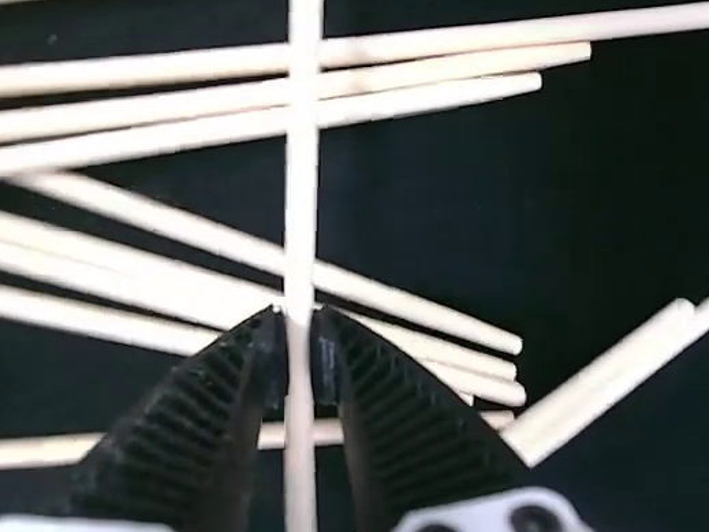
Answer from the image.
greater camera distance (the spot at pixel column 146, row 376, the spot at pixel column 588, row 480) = The spot at pixel column 588, row 480.
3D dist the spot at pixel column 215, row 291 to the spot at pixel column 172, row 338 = 1.6 centimeters.
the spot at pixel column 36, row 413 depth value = 15.2 centimeters.
